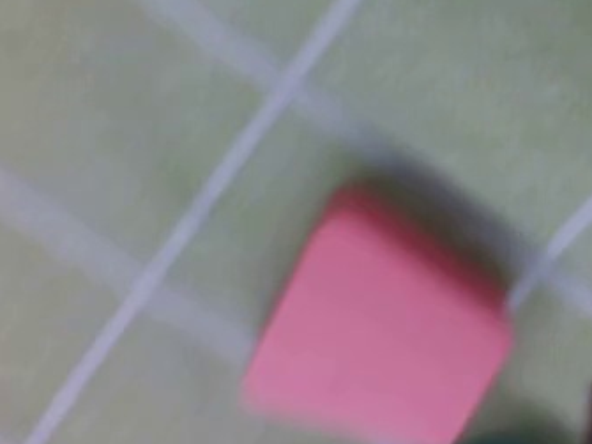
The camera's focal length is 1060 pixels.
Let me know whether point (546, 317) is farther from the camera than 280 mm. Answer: No.
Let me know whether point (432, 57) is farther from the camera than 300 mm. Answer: No.
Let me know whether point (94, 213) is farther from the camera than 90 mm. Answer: Yes.
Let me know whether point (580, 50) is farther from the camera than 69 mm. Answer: Yes.
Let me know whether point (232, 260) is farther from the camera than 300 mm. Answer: No.
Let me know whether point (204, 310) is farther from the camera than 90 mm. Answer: Yes.
